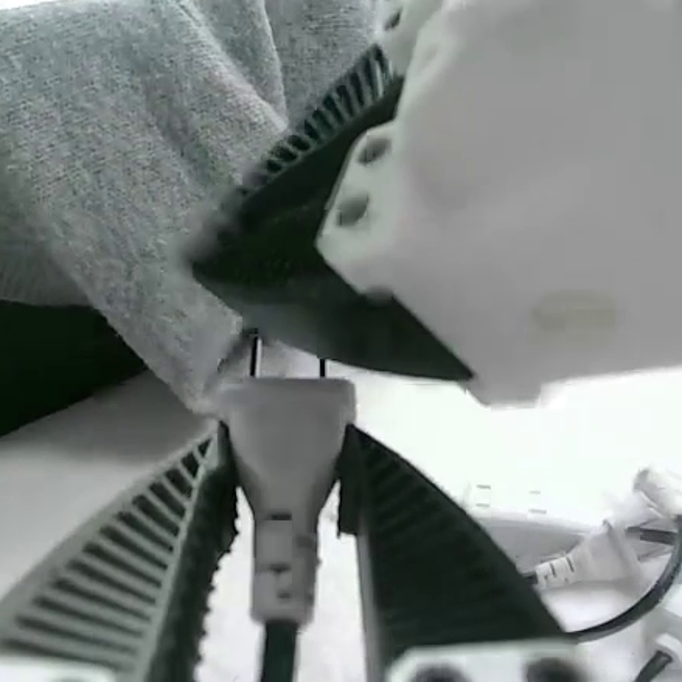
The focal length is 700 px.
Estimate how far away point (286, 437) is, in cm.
13.0
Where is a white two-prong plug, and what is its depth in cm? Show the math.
Pixel: (286, 410)
Edge pixels: (288, 379), (288, 622)
Span in the image = 622 − 379 = 243 px
True span ≈ 4.3 cm
Depth = focal length × true span / span in the image = 700 × 4.3 / 243 = 12.4 cm
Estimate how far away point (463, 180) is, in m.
0.090
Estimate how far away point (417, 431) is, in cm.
39.7
